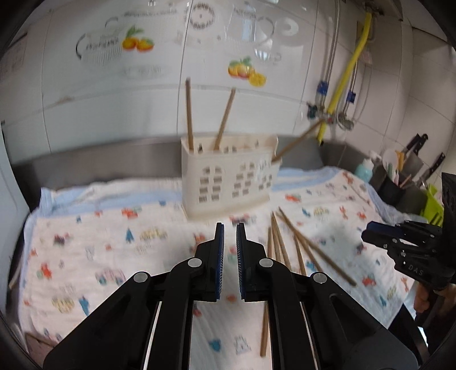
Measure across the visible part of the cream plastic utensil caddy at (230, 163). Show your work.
Real size: about 15.0 cm
Opposite edges: (229, 135), (233, 212)
Size in pixels = sqrt((233 - 229)^2 + (212 - 135)^2) = 77 px
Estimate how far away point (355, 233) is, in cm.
34.2
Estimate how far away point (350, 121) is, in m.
0.447
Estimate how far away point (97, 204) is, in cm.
29.9
